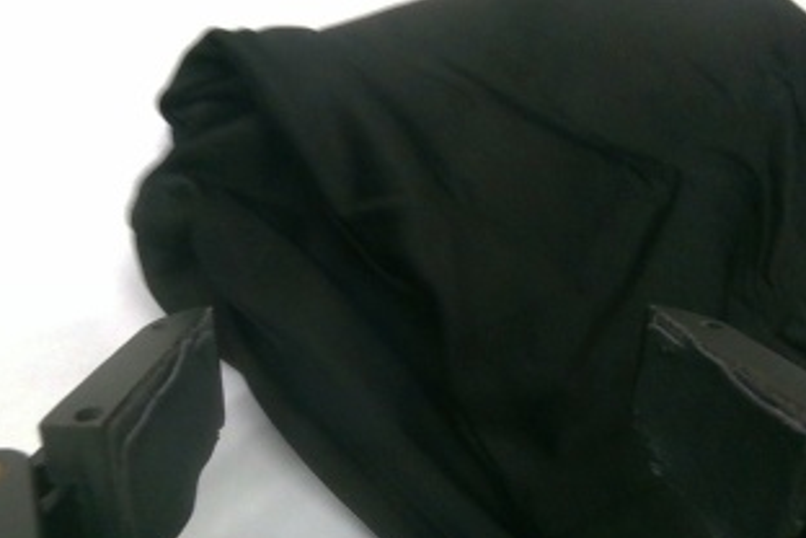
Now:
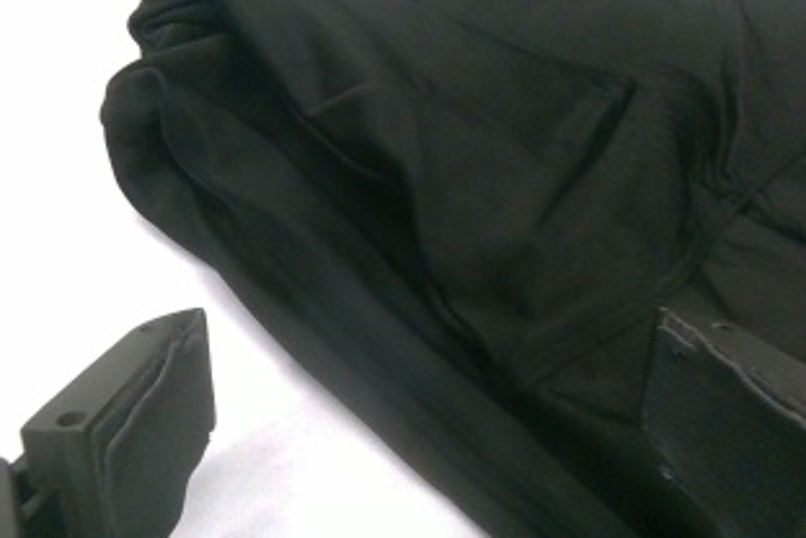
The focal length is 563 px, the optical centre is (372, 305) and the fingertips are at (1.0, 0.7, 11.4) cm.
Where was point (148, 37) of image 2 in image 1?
[179, 116]
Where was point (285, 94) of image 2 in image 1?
[316, 187]
